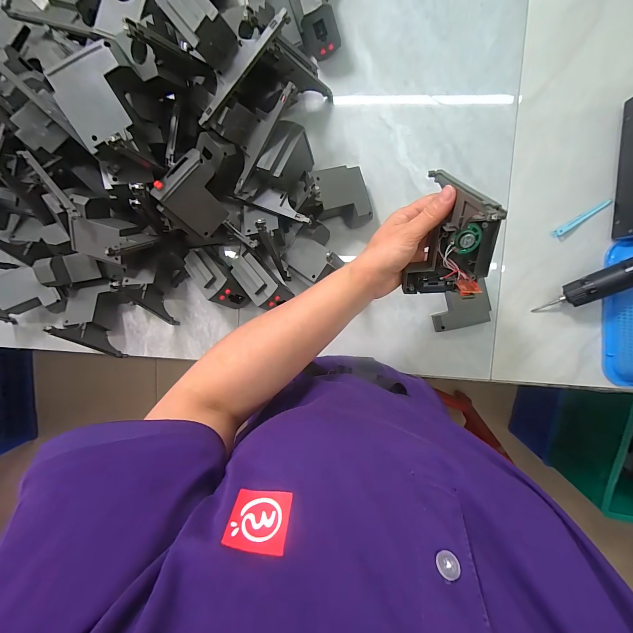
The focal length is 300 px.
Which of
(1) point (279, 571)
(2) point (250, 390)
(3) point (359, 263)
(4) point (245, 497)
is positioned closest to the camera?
(1) point (279, 571)

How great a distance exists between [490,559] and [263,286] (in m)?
0.339

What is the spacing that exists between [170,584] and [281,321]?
0.190 metres

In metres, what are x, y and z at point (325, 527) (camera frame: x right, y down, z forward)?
(0.004, 0.103, 0.146)

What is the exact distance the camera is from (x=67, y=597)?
0.387ft

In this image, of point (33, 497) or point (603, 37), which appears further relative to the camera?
point (603, 37)

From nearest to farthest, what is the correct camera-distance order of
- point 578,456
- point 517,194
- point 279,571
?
1. point 279,571
2. point 517,194
3. point 578,456

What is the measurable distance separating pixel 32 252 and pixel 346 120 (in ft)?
1.639

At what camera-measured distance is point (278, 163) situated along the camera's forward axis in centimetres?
37.6

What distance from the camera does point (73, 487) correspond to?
6.66 inches

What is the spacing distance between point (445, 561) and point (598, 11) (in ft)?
2.235

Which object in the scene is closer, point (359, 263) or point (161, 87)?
point (359, 263)

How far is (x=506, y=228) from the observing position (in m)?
0.439

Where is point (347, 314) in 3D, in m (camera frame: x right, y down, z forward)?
(0.031, -0.002, 0.301)

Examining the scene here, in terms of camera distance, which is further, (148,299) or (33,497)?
(148,299)

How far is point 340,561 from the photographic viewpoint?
137 millimetres

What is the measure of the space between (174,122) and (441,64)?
14.96 inches

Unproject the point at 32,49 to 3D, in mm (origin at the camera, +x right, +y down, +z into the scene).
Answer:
(-417, -393, 441)

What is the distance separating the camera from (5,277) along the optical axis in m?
0.479

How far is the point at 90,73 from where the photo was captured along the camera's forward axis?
28.9cm

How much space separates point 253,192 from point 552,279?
453mm

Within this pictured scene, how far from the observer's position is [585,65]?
416mm

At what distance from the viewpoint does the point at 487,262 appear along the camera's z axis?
0.297 m
